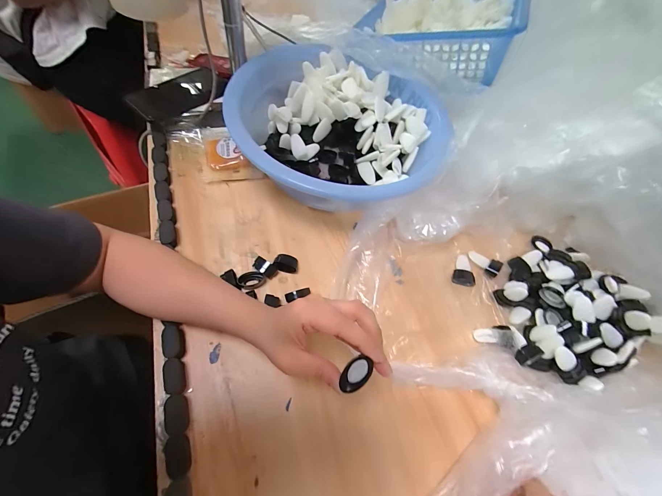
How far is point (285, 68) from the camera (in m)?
0.42
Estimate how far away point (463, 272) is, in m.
0.43
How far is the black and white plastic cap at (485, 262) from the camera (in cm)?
45.1
